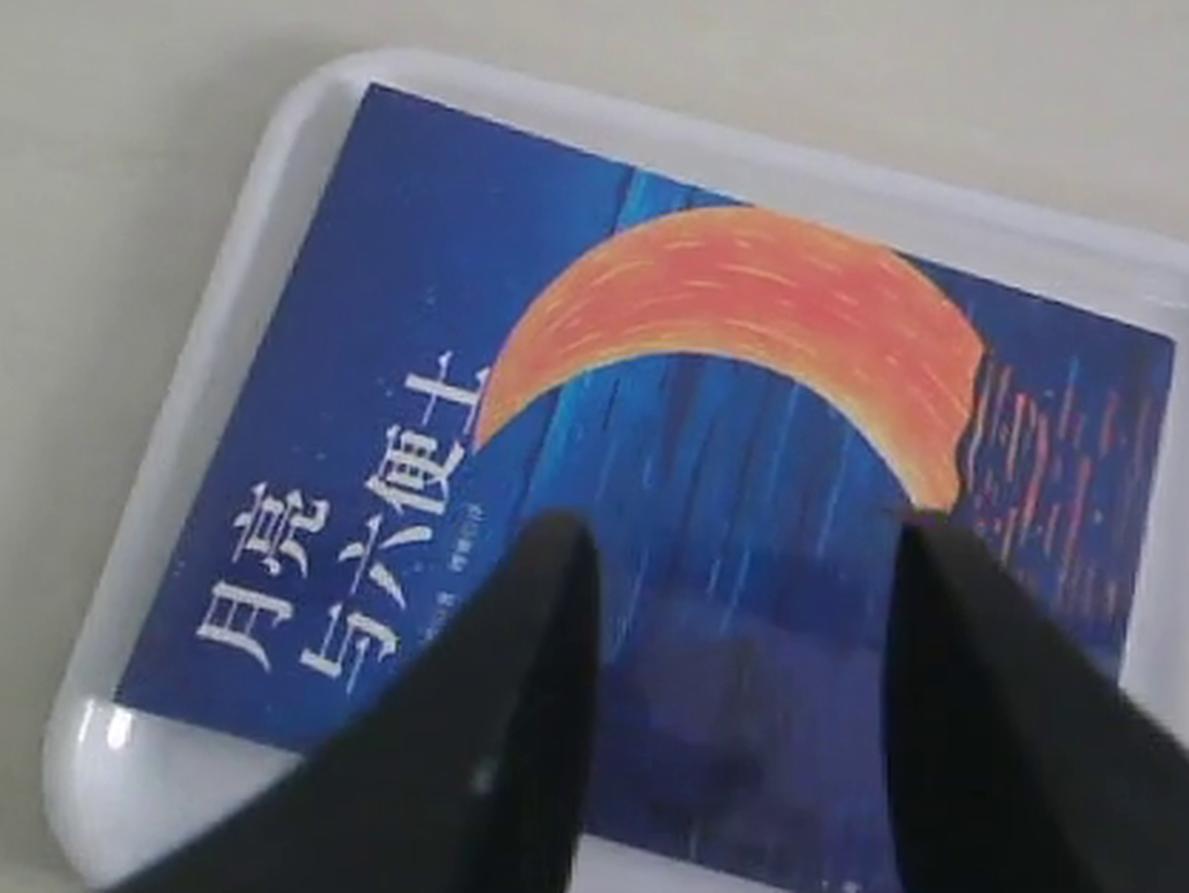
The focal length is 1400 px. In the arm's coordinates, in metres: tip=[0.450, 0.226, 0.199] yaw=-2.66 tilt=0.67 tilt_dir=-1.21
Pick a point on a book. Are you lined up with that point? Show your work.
Book: pixel (527, 325)
Spot straight below the gripper: (649, 663)
Error right in the image ≈ -0.031 m
Error up in the image ≈ 0.073 m
Image right, in the arm's axes = (cos(yaw), sin(yaw)) = (cos(-2.66), sin(-2.66)) = (-0.886, -0.463)
Image up, in the arm's axes = (-sin(yaw), cos(yaw)) = (0.463, -0.886)
Move = error right × image right + error up × image up = -0.031 × (-0.886, -0.463) + 0.073 × (0.463, -0.886) = (0.061, -0.050) m
Target = tip + move = (0.450, 0.226) + (0.061, -0.050) = (0.511, 0.176) m
Length of the move = √(0.061² + (-0.050)²) = 0.079 m
Lined up (within 0.02 m)? 0.079 ≥ 0.02, so no
